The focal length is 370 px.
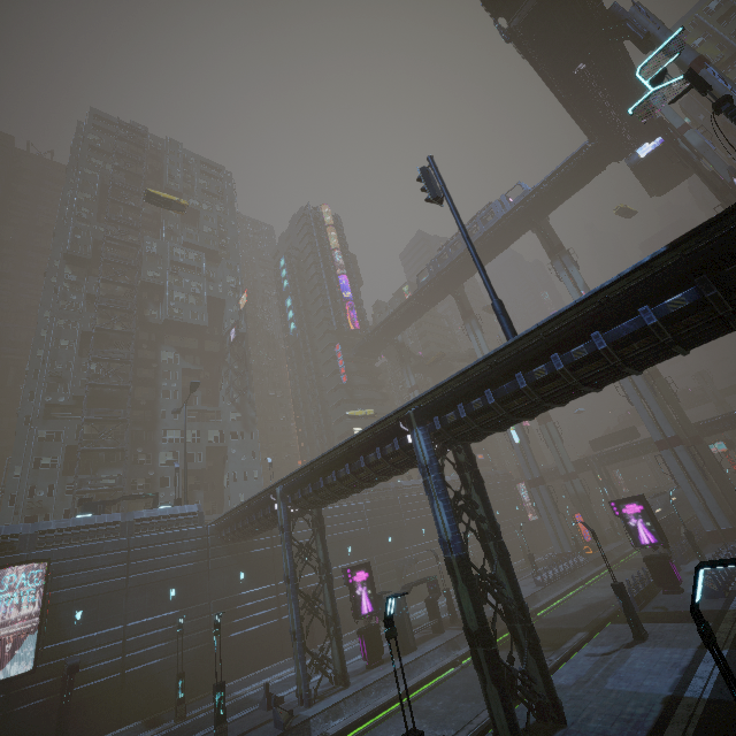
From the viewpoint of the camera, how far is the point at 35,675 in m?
23.5

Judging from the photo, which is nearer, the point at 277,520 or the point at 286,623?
the point at 277,520

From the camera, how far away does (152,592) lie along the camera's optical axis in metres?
29.0

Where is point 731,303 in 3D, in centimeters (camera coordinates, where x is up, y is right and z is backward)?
(162, 906, -916)

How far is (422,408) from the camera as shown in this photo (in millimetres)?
15852

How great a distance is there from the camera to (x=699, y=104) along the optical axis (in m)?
58.5

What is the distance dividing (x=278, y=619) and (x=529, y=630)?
2713cm

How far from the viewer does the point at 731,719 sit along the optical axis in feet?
36.7

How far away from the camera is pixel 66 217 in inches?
2132

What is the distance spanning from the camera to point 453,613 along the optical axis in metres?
30.1

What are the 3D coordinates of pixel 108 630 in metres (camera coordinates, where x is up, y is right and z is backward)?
(-18.84, -18.60, -26.39)

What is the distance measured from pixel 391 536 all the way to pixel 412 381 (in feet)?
96.6

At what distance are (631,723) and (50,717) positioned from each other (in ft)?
106

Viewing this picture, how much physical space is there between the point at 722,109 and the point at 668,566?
84.5 ft

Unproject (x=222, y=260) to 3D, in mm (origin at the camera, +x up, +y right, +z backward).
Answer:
(18901, -25572, -64688)

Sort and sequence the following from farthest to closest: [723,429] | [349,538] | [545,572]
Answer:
[723,429] → [349,538] → [545,572]

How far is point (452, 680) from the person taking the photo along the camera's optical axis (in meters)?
22.1

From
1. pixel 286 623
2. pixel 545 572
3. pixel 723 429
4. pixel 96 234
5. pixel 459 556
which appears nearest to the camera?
pixel 459 556

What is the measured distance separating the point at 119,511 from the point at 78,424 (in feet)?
35.7

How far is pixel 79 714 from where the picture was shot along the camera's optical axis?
2394cm

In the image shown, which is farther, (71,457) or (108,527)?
(71,457)

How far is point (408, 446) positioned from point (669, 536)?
34889 mm

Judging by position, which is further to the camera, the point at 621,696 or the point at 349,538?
the point at 349,538
